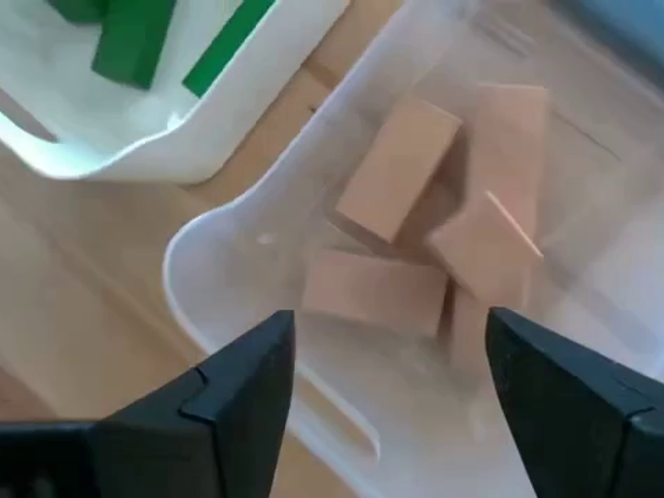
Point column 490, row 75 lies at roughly 20cm from the camera.
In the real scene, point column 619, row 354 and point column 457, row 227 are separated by 10cm, point to point.
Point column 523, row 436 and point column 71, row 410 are 24cm apart.
